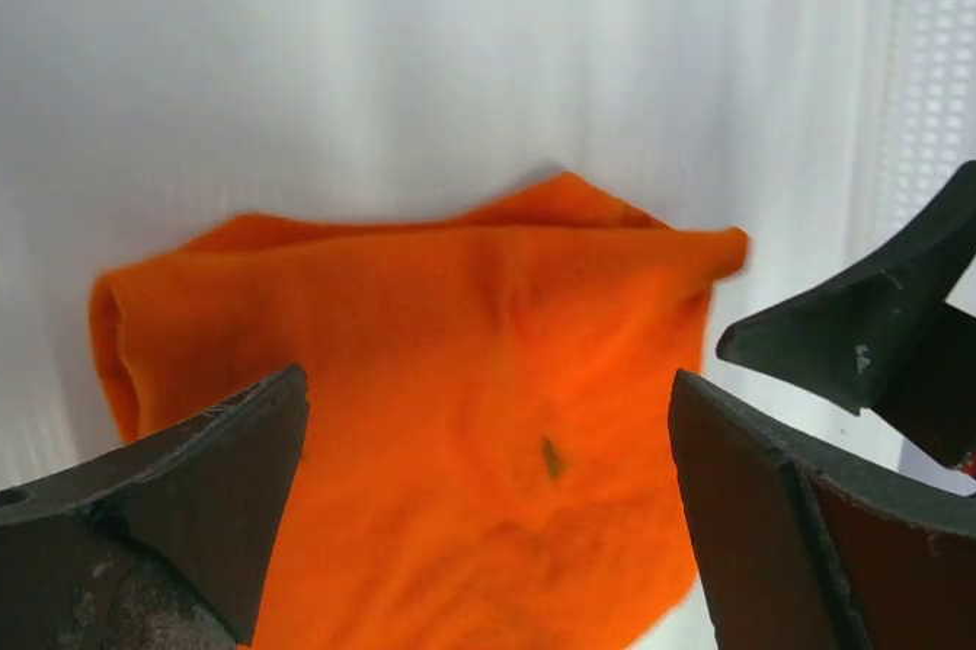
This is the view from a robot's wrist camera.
Question: Would you say the orange t-shirt at pixel (445, 330) is less than 3 in from the gripper's fingertips?
Answer: yes

